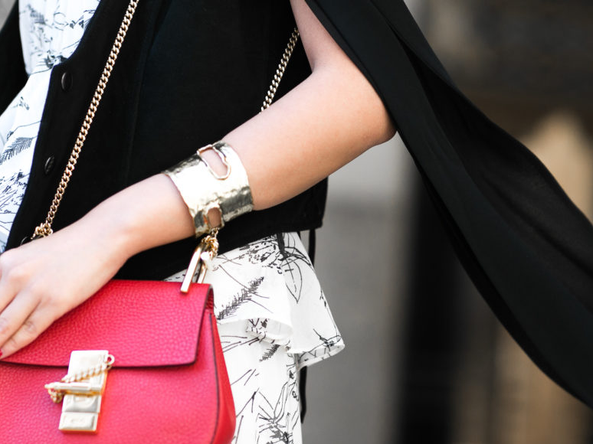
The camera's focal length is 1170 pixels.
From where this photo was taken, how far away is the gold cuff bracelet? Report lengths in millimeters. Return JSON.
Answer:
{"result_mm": 934}
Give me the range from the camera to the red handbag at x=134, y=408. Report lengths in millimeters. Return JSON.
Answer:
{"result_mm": 903}
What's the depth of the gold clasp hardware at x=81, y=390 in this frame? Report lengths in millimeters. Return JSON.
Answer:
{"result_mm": 902}
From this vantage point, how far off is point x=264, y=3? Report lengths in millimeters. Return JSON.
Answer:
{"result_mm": 1042}
